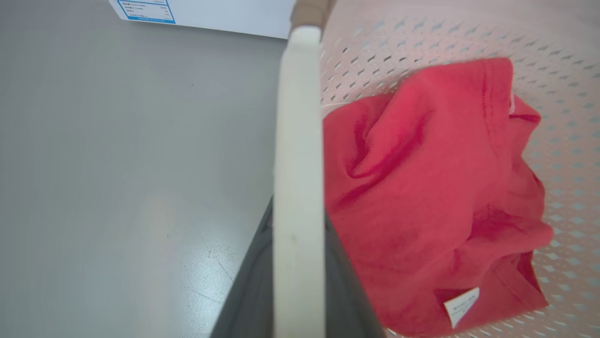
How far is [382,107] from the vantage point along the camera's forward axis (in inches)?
6.10

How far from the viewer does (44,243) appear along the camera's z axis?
0.162 meters

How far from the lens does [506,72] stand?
0.149 meters

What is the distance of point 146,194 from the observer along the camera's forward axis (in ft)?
0.580

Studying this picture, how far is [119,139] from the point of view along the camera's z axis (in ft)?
0.583
